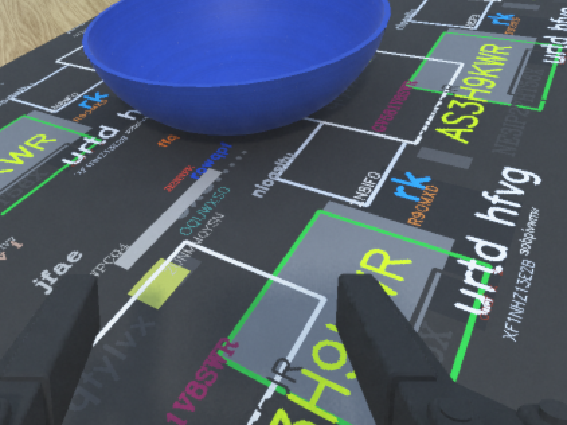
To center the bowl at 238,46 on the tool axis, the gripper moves 1 in to the right and 2 in up.
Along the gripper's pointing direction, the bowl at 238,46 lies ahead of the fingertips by 11 in.
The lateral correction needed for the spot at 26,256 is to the left.
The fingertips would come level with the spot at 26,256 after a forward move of 4 in.
